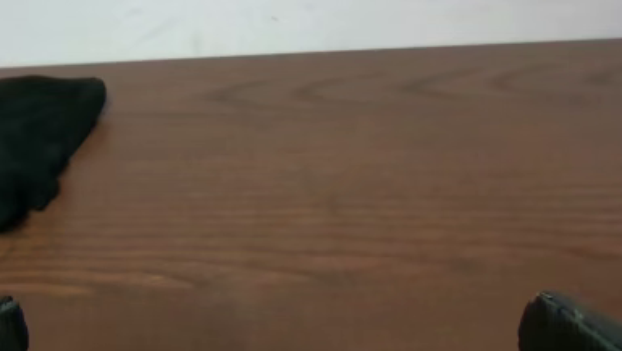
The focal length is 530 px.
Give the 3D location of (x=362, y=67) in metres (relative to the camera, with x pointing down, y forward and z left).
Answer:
(-0.120, 0.579, -0.056)

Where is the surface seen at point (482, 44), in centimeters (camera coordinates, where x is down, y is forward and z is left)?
(-15.9, 63.8, -20.6)

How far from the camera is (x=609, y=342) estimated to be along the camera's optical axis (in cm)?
7.8

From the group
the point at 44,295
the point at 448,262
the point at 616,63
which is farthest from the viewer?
the point at 616,63

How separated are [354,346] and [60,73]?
45.6cm

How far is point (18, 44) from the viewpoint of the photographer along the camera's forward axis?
0.565 meters

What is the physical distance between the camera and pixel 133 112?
0.493 m

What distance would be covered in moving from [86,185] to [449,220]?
0.900ft

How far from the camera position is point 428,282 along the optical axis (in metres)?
0.332

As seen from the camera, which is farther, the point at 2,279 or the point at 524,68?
the point at 524,68

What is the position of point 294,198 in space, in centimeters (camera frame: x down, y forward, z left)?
(1.6, 39.4, 1.3)

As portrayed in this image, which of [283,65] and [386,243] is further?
[283,65]

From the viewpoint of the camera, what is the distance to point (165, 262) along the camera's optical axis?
1.107ft

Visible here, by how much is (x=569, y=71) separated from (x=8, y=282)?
56.0cm

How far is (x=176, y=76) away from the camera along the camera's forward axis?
0.557 meters

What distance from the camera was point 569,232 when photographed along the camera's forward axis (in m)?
0.370

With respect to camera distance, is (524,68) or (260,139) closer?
(260,139)

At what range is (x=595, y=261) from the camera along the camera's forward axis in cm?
34.8

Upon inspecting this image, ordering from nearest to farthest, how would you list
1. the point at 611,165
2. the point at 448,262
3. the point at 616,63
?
the point at 448,262 → the point at 611,165 → the point at 616,63

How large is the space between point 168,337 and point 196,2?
395 millimetres

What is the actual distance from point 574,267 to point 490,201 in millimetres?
73

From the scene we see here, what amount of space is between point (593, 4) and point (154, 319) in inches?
23.74

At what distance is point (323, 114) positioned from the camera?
1.633 feet
